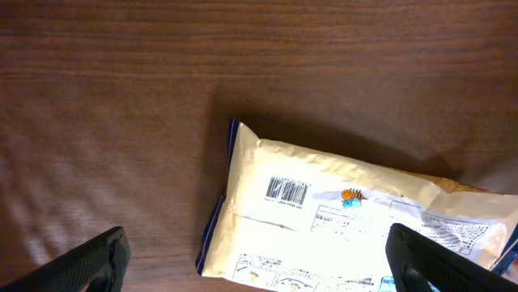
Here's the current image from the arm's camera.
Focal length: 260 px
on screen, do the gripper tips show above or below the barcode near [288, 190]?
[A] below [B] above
[A]
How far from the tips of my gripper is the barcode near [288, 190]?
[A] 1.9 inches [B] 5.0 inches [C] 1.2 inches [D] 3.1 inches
[D]
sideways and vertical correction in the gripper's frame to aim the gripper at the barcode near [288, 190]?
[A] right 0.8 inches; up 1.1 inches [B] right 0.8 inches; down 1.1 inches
[B]
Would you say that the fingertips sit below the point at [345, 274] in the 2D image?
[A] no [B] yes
[A]
